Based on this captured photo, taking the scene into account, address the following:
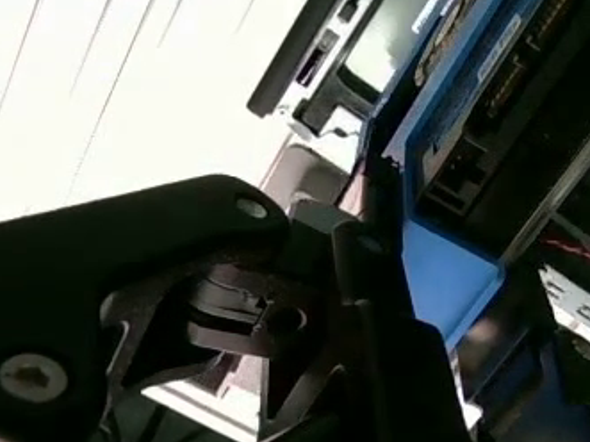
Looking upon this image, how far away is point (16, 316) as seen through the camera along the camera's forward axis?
0.08 m

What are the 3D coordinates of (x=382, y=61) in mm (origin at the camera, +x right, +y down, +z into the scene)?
(38, -68, 306)

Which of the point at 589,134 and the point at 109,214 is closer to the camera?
the point at 109,214

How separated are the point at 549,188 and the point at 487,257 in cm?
1.8

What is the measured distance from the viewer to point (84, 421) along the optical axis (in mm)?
70

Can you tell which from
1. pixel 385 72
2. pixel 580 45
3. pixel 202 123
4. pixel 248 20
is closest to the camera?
pixel 580 45

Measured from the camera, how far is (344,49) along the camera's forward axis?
30.1cm

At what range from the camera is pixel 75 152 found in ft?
1.76

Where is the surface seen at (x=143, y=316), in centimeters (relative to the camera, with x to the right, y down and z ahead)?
(-2.0, 1.3, 9.7)

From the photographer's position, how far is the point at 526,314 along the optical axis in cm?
12.7

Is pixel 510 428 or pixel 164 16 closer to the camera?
pixel 510 428

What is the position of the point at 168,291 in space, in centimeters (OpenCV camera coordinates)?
(-1.8, 1.0, 10.6)

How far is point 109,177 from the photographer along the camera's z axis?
54.0 centimetres

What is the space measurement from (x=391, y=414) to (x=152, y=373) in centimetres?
3.9

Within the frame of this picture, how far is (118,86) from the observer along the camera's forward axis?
0.51 m

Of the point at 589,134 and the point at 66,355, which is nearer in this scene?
the point at 66,355

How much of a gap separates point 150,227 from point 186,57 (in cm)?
41.0

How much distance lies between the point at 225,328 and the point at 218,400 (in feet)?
1.74

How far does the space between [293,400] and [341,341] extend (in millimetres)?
14

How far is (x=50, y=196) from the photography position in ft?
1.83

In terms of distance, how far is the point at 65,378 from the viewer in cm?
7.2

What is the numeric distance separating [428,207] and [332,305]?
0.152 ft

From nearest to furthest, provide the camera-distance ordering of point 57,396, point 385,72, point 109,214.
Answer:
point 57,396 < point 109,214 < point 385,72
